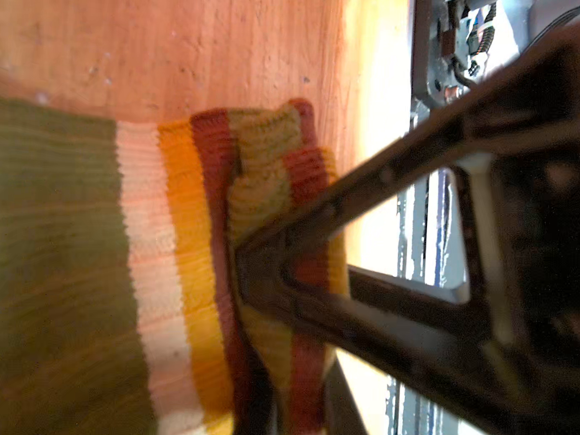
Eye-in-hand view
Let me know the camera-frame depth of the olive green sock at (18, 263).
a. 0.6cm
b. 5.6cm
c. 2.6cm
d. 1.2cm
b
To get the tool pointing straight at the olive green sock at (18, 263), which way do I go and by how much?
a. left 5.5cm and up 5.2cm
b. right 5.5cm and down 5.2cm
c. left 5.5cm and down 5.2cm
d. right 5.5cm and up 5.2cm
a
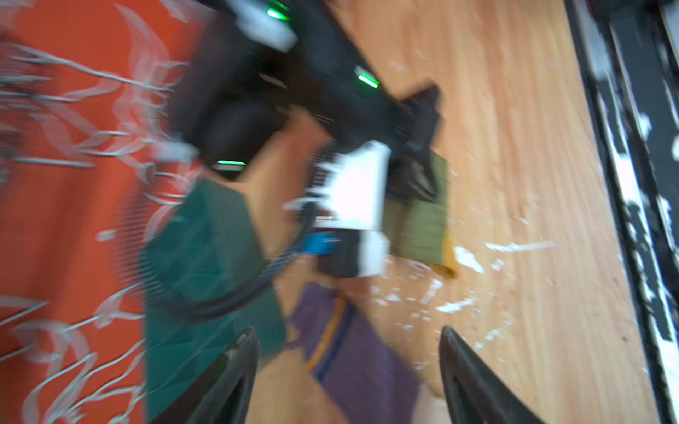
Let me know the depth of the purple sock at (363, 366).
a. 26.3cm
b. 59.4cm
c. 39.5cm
a
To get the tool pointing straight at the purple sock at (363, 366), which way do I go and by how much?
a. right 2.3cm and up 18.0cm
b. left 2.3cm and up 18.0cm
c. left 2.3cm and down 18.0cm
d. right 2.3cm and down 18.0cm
d
